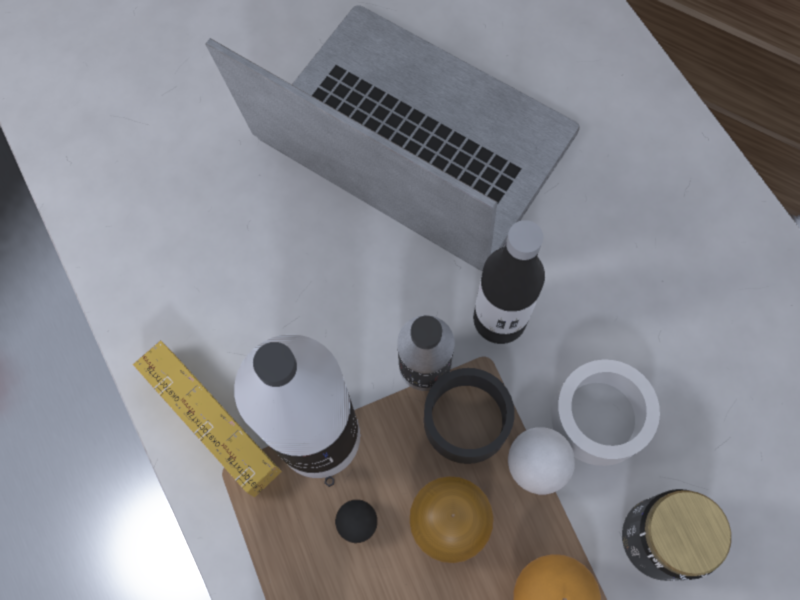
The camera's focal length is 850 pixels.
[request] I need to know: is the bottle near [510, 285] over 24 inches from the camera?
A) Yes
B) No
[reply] A) Yes
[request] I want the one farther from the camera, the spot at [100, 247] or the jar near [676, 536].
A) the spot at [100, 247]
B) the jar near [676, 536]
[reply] A) the spot at [100, 247]
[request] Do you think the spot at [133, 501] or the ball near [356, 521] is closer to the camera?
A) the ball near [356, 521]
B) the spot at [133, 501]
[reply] A) the ball near [356, 521]
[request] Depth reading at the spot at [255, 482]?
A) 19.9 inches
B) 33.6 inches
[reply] B) 33.6 inches
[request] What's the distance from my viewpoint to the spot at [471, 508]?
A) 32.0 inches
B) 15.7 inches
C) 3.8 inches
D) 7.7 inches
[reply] A) 32.0 inches
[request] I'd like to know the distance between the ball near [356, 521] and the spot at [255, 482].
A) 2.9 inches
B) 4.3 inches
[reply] B) 4.3 inches
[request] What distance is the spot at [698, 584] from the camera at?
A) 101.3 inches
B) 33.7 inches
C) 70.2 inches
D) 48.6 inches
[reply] B) 33.7 inches
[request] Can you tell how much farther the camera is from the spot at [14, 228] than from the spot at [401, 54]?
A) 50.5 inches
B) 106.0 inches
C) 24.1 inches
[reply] C) 24.1 inches
